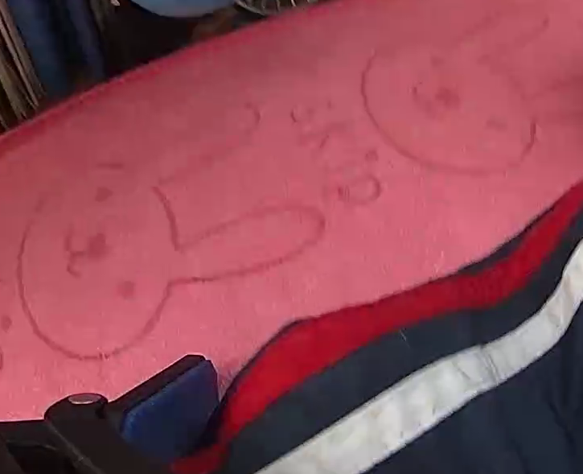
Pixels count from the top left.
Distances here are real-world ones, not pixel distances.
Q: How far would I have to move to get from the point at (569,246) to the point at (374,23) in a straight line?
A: about 13.8 centimeters
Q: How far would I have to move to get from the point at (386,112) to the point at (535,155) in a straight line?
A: about 5.5 centimeters
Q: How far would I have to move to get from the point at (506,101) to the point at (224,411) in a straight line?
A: about 14.8 centimeters
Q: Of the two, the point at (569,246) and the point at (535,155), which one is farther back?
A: the point at (535,155)
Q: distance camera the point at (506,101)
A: about 20.6 centimeters
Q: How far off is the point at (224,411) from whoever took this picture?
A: about 13.5 centimeters
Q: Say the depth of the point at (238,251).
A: about 18.2 centimeters
